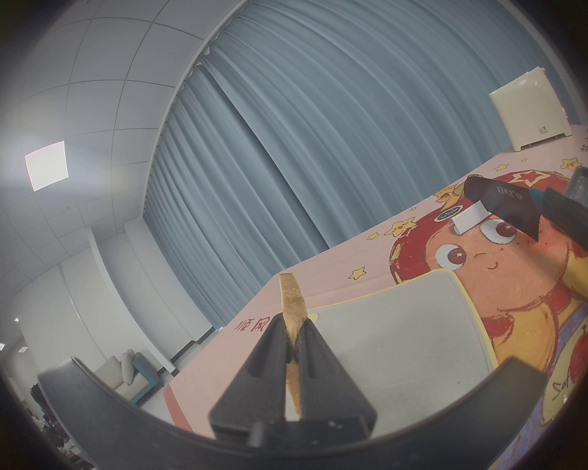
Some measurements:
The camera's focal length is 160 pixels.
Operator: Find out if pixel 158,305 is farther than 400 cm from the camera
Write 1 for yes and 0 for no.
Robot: 0
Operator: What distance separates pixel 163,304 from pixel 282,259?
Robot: 294 cm
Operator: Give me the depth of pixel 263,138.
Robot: 96 cm
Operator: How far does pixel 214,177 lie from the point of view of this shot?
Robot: 132 cm
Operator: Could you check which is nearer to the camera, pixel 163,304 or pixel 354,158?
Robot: pixel 354,158
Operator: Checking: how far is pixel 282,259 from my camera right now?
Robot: 130 cm
